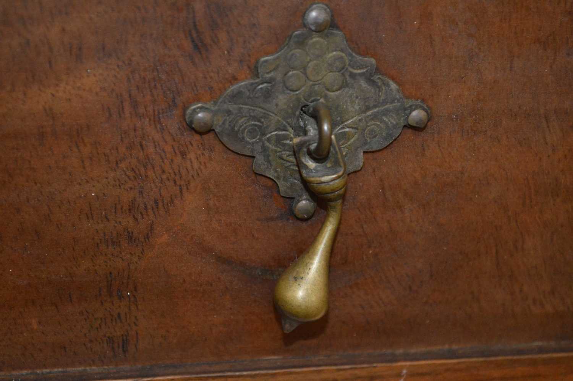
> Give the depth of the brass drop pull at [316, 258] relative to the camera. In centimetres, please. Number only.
19.2
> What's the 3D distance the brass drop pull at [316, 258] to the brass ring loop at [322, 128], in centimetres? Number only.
3.1
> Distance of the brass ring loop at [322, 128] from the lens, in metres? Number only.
0.176
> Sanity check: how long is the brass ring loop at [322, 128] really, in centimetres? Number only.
1.1
